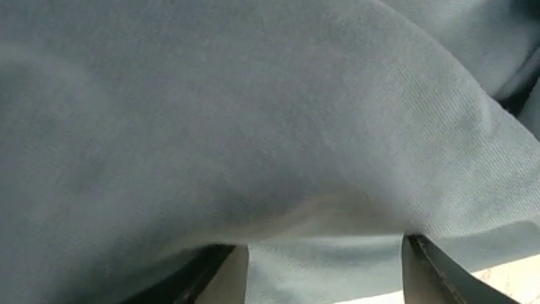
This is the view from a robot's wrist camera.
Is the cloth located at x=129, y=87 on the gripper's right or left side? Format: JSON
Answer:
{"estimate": "left"}
